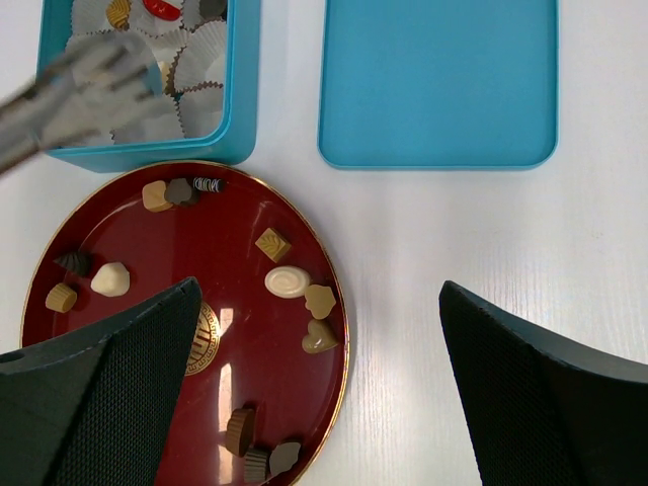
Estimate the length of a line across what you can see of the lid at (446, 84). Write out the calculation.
Physical span ≈ 19.1 cm
Edges: (321, 84), (556, 84)
Apparent span = 556 - 321 = 235 px
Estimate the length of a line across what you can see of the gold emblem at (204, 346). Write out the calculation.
Physical span ≈ 5.4 cm
Edges: (198, 372), (213, 310)
Apparent span = √((213 - 198)² + (372 - 310)²) = 64 px
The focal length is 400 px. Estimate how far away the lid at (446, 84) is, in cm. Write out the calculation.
Depth = focal length · physical span / apparent span = 400 · 19.1 / 235 = 32.5 cm
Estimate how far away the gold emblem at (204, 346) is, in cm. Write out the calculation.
Depth = focal length · physical span / apparent span = 400 · 5.4 / 64 = 33.8 cm
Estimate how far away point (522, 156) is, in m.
0.308
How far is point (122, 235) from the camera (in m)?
0.373
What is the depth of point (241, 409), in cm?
32.1
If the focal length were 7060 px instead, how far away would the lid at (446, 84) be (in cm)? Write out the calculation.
Depth = focal length · physical span / apparent span = 7060 · 19.1 / 235 = 573.8 cm
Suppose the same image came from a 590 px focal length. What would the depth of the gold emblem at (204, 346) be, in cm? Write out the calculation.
Depth = focal length · physical span / apparent span = 590 · 5.4 / 64 = 49.8 cm
